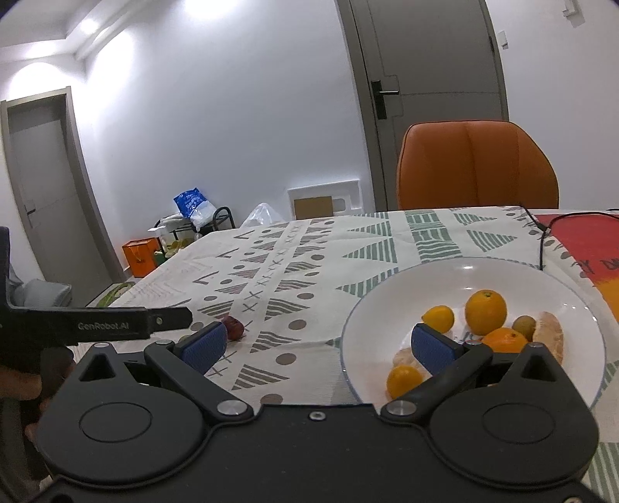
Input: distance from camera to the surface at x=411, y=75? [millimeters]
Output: Roughly 1313 millimeters
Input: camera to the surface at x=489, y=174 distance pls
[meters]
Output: Roughly 0.659 meters
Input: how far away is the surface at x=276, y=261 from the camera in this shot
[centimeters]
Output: Roughly 42.1 centimeters
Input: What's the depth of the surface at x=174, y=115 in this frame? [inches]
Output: Roughly 66.9 inches
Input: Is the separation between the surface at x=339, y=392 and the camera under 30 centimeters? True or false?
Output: True
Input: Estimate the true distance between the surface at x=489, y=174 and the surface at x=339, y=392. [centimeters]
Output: Roughly 71.8 centimeters
